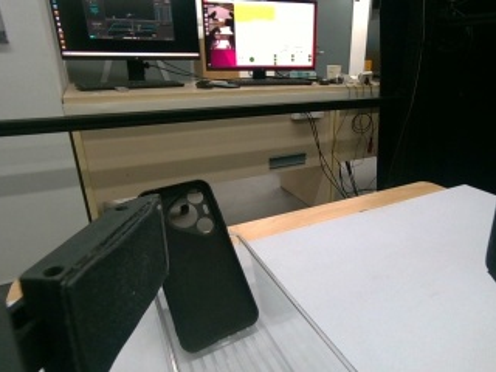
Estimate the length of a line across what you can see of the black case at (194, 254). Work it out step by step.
True size ≈ 16.6 cm
Opposite edges: (172, 186), (223, 339)
Apparent size = √((223 - 172)² + (339 - 186)²) = 161 px
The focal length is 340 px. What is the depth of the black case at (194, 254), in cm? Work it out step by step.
Depth = focal length · true size / apparent size = 340 · 16.6 / 161 = 35.1 cm
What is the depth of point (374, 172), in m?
2.193
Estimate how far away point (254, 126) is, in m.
1.590
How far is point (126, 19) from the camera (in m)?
1.531
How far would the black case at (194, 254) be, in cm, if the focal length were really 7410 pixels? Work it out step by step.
Depth = focal length · true size / apparent size = 7410 · 16.6 / 161 = 764.0 cm
